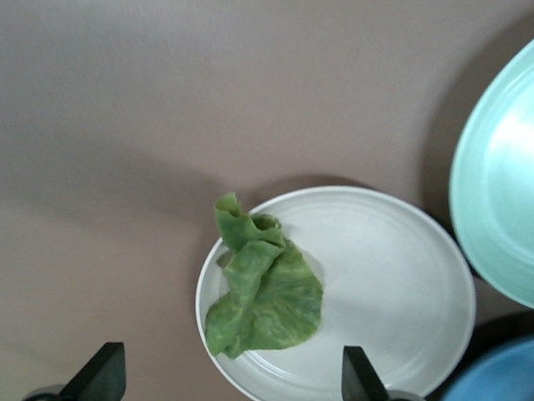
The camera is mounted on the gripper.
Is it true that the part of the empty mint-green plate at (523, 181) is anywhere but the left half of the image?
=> yes
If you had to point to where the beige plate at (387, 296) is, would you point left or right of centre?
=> right
